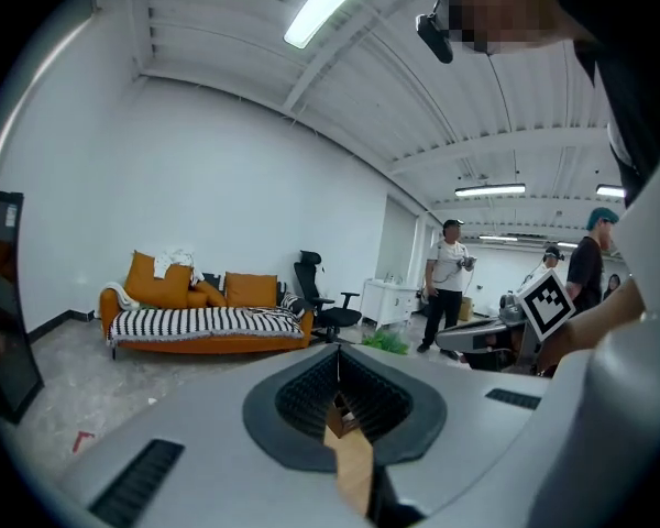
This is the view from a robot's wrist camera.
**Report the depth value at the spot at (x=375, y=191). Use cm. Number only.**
273.2

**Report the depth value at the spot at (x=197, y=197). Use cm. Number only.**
134.5

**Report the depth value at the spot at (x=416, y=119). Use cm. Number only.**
152.2

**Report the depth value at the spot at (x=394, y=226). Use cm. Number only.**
325.9

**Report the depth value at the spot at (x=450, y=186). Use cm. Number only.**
272.6

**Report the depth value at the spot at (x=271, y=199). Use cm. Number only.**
177.8

